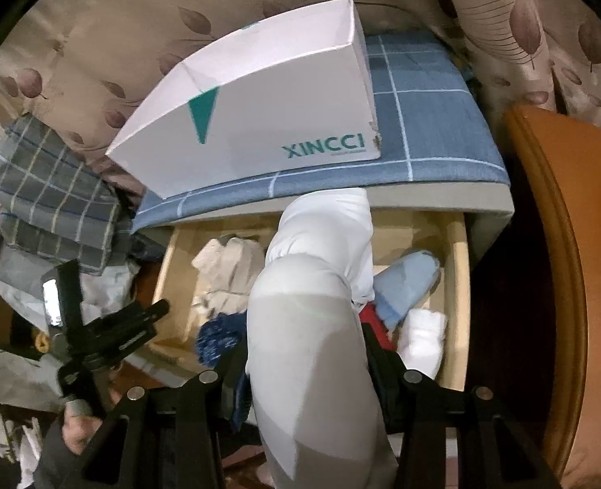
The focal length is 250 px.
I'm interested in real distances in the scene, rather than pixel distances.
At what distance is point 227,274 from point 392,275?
0.19m

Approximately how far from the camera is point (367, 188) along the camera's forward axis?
0.21 m

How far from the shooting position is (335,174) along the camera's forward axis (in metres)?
0.22

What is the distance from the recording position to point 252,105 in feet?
0.57

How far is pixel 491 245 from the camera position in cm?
21.9

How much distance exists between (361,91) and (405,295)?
8.04 inches

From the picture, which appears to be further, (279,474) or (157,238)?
(157,238)

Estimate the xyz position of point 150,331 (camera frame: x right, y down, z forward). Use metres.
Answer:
(-0.154, 0.085, 0.213)

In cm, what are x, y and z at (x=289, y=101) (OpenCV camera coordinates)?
(-0.9, -10.7, 16.8)

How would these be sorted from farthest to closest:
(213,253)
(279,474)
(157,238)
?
(157,238) > (213,253) > (279,474)

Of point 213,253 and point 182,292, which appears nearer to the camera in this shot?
point 213,253

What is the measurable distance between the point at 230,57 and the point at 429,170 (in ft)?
1.16

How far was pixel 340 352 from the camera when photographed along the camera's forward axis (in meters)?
0.08

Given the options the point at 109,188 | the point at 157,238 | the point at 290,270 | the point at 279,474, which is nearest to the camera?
the point at 279,474

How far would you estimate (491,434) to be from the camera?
40 millimetres

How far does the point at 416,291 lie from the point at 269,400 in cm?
22.3

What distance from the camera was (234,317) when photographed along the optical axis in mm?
279

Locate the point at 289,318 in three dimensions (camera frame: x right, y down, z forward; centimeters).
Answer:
(-0.4, 2.5, 8.5)

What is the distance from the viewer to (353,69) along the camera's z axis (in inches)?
5.33

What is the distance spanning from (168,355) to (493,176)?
0.42 metres

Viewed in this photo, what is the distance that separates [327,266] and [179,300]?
0.36 meters

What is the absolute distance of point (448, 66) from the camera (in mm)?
239

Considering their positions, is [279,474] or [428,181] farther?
[428,181]
